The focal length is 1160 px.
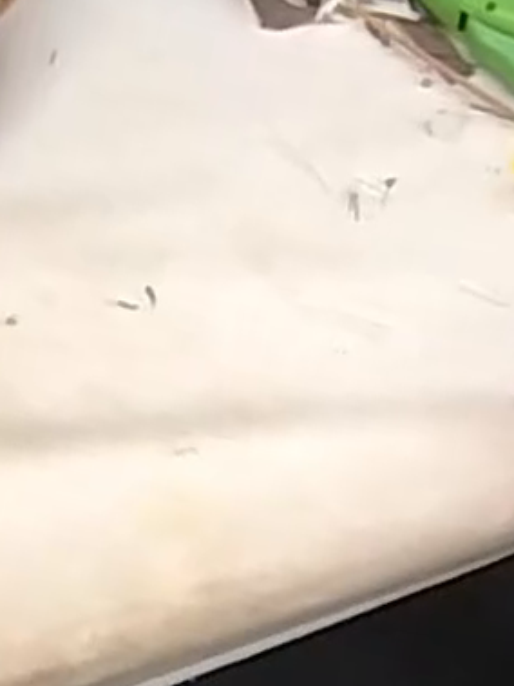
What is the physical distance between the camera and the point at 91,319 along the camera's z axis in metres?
0.339

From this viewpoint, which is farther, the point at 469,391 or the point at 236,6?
the point at 236,6

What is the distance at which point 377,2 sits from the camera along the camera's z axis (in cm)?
40.0

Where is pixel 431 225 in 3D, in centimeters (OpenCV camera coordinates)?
(5.4, -3.6, 36.0)

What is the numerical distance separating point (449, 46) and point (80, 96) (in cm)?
12.4

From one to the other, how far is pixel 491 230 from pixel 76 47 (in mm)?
150

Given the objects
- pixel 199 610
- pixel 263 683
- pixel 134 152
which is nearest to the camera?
pixel 199 610

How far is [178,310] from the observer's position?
0.342m

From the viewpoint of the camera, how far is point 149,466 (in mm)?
312

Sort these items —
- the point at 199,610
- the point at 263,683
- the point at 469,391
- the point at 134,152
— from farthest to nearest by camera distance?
1. the point at 263,683
2. the point at 134,152
3. the point at 469,391
4. the point at 199,610

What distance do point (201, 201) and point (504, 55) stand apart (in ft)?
0.359

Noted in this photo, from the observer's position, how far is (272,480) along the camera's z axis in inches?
12.29

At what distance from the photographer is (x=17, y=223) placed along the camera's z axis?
0.355 metres

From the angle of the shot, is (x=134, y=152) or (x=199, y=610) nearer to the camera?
(x=199, y=610)

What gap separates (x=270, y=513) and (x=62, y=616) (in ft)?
0.199

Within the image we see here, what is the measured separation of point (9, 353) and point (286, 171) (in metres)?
0.105

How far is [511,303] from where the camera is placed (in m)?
0.347

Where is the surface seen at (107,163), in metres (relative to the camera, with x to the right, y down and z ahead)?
(-0.046, -0.055, 0.368)

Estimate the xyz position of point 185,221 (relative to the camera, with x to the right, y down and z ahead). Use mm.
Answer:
(-22, -37, 358)

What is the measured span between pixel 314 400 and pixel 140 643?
0.273ft

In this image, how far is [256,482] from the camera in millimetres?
311

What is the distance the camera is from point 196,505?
0.306m
